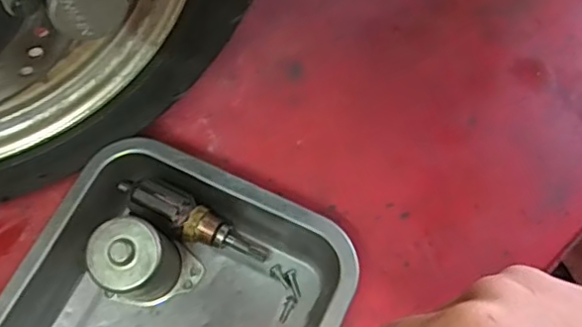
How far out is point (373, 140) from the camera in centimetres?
48.5

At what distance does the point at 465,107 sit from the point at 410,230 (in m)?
0.114

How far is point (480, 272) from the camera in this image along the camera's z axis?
0.449m

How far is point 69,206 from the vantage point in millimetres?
429

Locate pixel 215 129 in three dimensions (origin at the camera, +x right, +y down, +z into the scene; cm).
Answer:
(-6.2, -2.8, 49.7)

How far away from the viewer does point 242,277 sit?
44.5 centimetres

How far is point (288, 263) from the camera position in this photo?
0.445 meters

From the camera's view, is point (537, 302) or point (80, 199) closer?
point (537, 302)

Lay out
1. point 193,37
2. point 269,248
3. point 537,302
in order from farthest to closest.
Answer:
point 269,248 → point 193,37 → point 537,302

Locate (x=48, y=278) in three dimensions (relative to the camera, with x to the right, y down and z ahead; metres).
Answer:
(-0.175, 0.083, 0.438)

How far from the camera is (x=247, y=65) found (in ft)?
1.696

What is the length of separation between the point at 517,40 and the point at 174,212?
1.045 feet

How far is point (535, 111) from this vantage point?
49.1 cm

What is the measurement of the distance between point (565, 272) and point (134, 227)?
1.782ft

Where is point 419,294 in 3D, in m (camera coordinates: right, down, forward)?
(0.093, 0.095, 0.441)

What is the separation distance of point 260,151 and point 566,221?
23.8 cm

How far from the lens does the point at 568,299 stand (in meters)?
0.216

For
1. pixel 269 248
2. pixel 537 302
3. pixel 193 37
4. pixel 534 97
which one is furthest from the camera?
pixel 534 97

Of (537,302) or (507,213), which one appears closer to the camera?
(537,302)

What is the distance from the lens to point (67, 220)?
0.426m

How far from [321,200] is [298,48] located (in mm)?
136

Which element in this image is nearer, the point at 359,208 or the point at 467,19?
the point at 359,208
